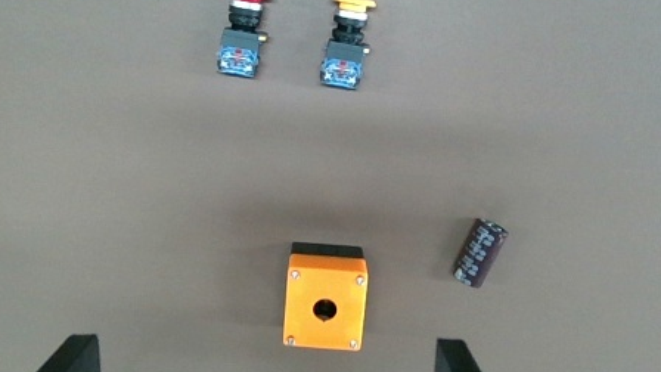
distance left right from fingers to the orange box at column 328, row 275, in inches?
Just about 1.2 in to the right.
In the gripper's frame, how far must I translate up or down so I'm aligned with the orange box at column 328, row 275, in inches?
The gripper should go 3.8 in down.
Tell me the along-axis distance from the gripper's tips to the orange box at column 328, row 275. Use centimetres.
34.0 cm along the approach axis.
